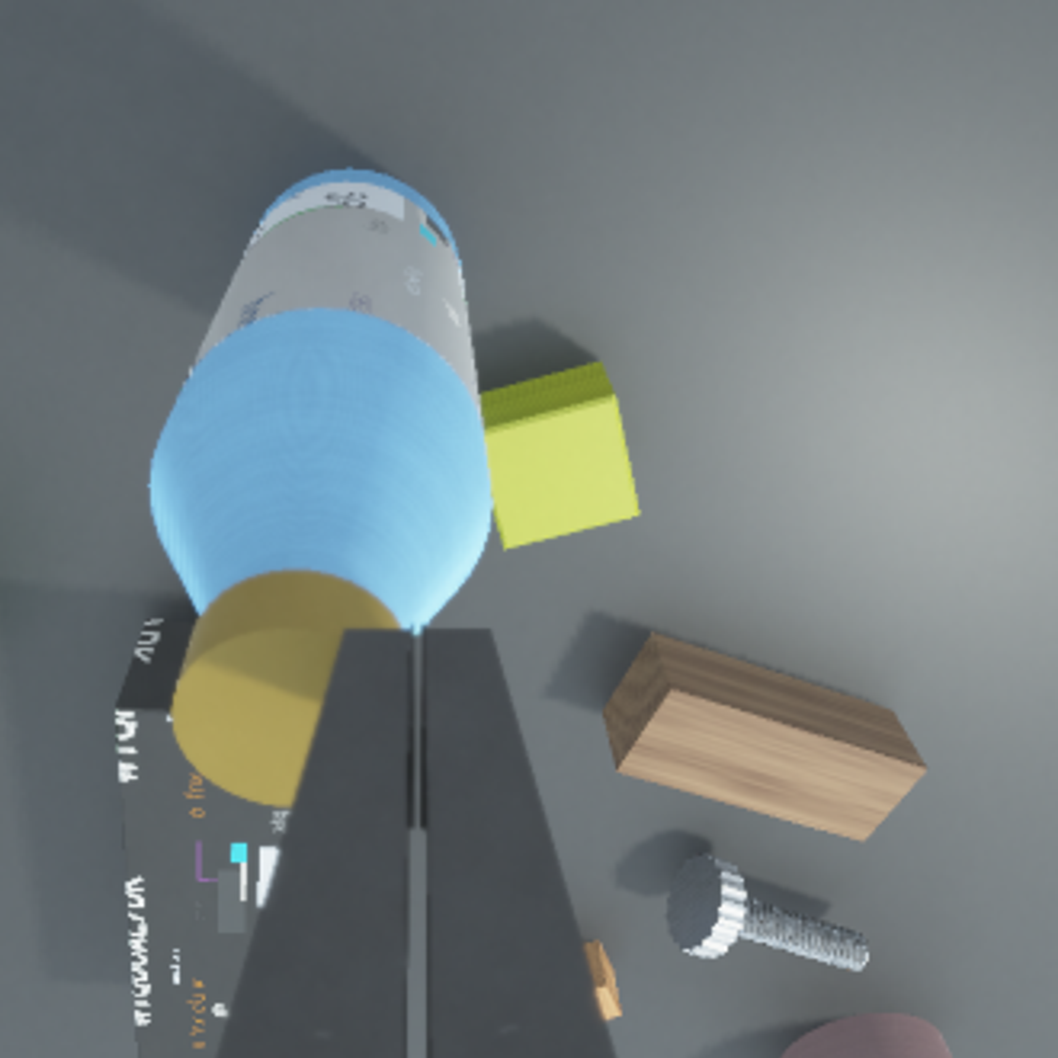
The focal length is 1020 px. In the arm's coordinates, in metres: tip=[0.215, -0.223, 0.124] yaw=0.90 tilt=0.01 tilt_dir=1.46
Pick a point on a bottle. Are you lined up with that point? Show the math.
Bottle: pixel (319, 466)
Spot straight below the gripper: (416, 534)
Gap right in the image ≈ -0.014 m
Gap up in the image ≈ 0.011 m
Image right, in the arm's axes = (cos(yaw), sin(yaw)) = (cos(0.90), sin(0.90)) = (0.622, 0.783)
Image up, in the arm's axes = (-sin(yaw), cos(yaw)) = (-0.783, 0.622)
Move = gap right · image right + gap up · image up = -0.014 · (0.622, 0.783) + 0.011 · (-0.783, 0.622) = (-0.017, -0.004) m
Goal = tip + move = (0.215, -0.223) + (-0.017, -0.004) = (0.198, -0.227) m
Length of the move = √((-0.017)² + (-0.004)²) = 0.017 m
Lined up (within 0.02 m)? 0.017 < 0.02, so yes
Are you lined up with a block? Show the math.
Block: pixel (556, 456)
Spot straight below the gripper: (416, 534)
Gap right in the image ≈ 0.039 m
Gap up in the image ≈ -0.049 m (measured in the arm's xy plane; from this camera angle, the point appears above the landing spot)
Image right, in the arm's axes = (cos(yaw), sin(yaw)) = (cos(0.90), sin(0.90)) = (0.622, 0.783)
Image up, in the arm's axes = (-sin(yaw), cos(yaw)) = (-0.783, 0.622)
Move = gap right · image right + gap up · image up = 0.039 · (0.622, 0.783) + (-0.049) · (-0.783, 0.622) = (0.063, 0.000) m
Goal = tip + move = (0.215, -0.223) + (0.063, 0.000) = (0.278, -0.223) m
Length of the move = √(0.063² + 0.000²) = 0.063 m
Lined up (within 0.02 m)? 0.063 ≥ 0.02, so no
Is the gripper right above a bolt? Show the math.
Bolt: pixel (722, 912)
Spot straight below the gripper: (416, 534)
Gap right in the image ≈ 0.116 m
Gap up in the image ≈ -0.239 m
Image right, in the arm's axes = (cos(yaw), sin(yaw)) = (cos(0.90), sin(0.90)) = (0.622, 0.783)
Image up, in the arm's axes = (-sin(yaw), cos(yaw)) = (-0.783, 0.622)
Move = gap right · image right + gap up · image up = 0.116 · (0.622, 0.783) + (-0.239) · (-0.783, 0.622) = (0.259, -0.058) m
Goal = tip + move = (0.215, -0.223) + (0.259, -0.058) = (0.474, -0.281) m
Length of the move = √(0.259² + (-0.058)²) = 0.265 m
Lined up (within 0.02 m)? 0.265 ≥ 0.02, so no
